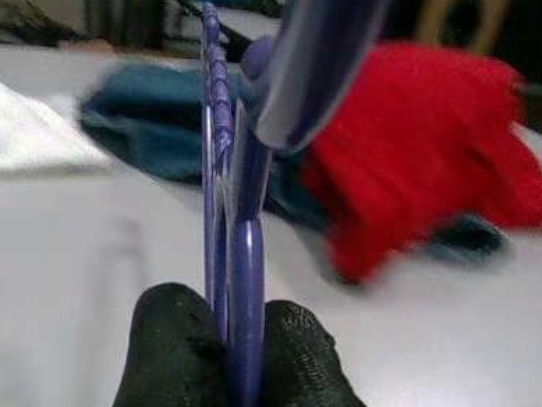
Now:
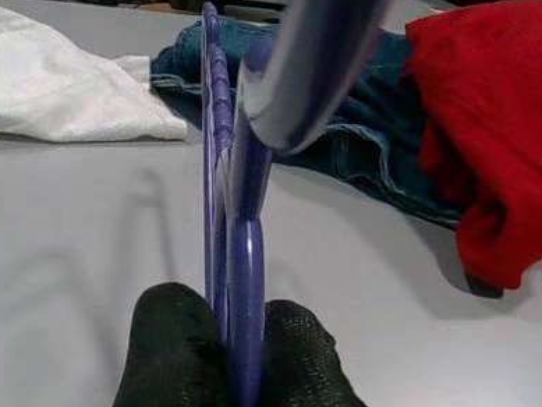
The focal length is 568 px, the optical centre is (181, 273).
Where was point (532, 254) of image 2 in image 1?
[381, 250]
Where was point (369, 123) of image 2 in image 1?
hidden
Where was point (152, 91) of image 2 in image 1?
[78, 128]
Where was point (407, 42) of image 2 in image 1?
hidden
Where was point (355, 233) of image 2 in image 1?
hidden
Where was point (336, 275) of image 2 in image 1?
hidden
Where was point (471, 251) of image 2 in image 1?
[336, 251]
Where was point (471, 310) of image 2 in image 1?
[335, 299]
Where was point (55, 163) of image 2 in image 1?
out of view
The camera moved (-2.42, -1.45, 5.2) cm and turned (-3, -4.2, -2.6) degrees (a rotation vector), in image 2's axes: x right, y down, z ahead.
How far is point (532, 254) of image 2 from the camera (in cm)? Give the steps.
Match in image 1: (381, 250)
Lens distortion: small
With the camera's turn undone = (381, 250) rotated by (3, 4.2, 2.6) degrees = (431, 229)
Disparity in x = 431 - 532 = -101 px
Pixels from centre = 431 - 181 = 250 px
Depth = (focal length * move right - pixels from centre * move ahead) / disparity = (568 * (-2.42) - 250 * 5.2) / (-101) = (-1374.56 - 1300) / (-101) = -2674.56 / (-101) = 26.5 cm
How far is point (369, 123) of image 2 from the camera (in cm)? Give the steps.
Match in image 1: hidden, so can't triangulate
Estimated depth: about 40.7 cm
